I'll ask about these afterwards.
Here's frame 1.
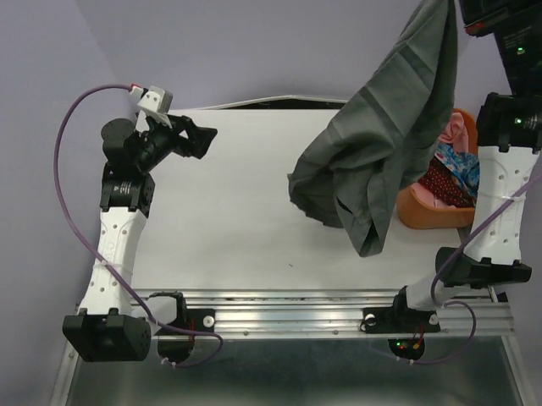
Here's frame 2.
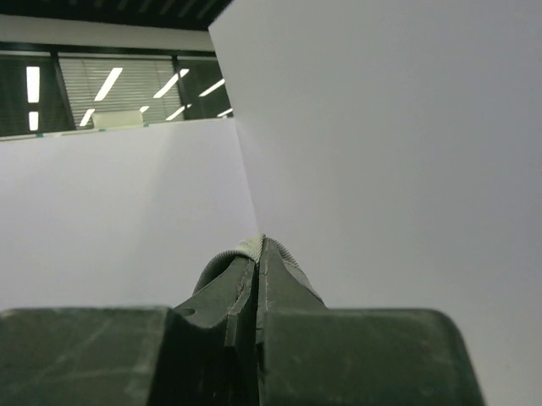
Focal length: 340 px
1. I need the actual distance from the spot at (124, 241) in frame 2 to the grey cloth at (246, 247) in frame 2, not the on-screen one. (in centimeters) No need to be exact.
66
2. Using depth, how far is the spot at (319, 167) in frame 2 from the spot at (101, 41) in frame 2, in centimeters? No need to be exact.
406
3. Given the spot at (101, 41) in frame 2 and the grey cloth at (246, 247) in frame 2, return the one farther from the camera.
spot at (101, 41) in frame 2
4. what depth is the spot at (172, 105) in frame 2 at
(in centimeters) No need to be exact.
414
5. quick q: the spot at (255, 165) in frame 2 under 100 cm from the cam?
yes
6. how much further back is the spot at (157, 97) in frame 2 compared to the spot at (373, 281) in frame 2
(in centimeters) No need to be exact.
341
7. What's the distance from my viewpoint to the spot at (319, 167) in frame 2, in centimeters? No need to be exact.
66
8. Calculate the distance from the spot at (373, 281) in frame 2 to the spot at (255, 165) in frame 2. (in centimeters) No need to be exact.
38
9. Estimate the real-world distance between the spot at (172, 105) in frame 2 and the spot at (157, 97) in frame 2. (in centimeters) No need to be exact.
20
